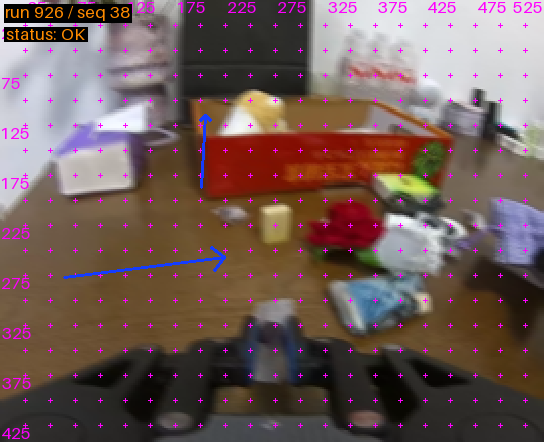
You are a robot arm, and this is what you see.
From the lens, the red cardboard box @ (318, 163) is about 35.6 centimeters away.
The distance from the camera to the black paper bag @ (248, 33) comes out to 55.7 centimeters.
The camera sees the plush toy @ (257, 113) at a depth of 37.1 centimeters.
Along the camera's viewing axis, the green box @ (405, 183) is 35.8 centimeters out.
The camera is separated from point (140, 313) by 20.5 centimeters.
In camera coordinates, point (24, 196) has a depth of 36.5 centimeters.
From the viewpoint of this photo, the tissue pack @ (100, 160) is 34.4 centimeters away.
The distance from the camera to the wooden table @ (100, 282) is 23.0 centimeters.
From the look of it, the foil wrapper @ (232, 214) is 29.9 centimeters from the camera.
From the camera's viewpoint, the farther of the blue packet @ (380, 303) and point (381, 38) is point (381, 38).
